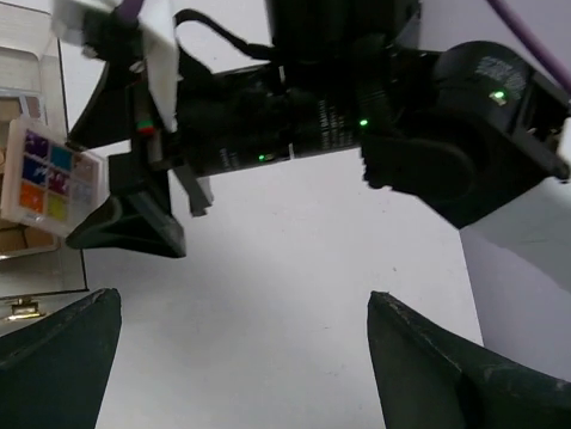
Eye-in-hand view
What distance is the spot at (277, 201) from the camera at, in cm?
about 55.8 centimetres
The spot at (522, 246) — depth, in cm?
about 25.1 centimetres
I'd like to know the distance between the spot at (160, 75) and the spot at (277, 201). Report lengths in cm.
about 35.5 centimetres
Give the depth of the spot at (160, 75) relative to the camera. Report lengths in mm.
about 209 millimetres
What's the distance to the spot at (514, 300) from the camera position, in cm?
about 78.3 centimetres
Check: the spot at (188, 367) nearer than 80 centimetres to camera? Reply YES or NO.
YES
